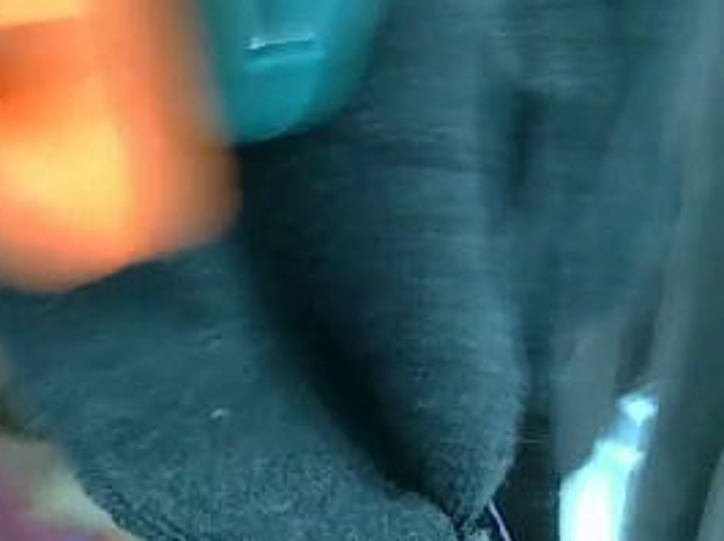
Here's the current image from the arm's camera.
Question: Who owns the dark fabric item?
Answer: Can't tell from the photo

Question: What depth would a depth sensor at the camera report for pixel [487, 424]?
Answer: Around 11.0 cm.

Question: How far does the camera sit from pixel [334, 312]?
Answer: Around 11.2 cm.

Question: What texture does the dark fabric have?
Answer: Fine, knit-like ribbing

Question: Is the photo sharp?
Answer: No, much of it is blurry, especially the bright orange shape at the left.

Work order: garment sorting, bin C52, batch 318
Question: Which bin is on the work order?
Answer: Bin C52

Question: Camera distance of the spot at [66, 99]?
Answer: Around 8.4 cm.

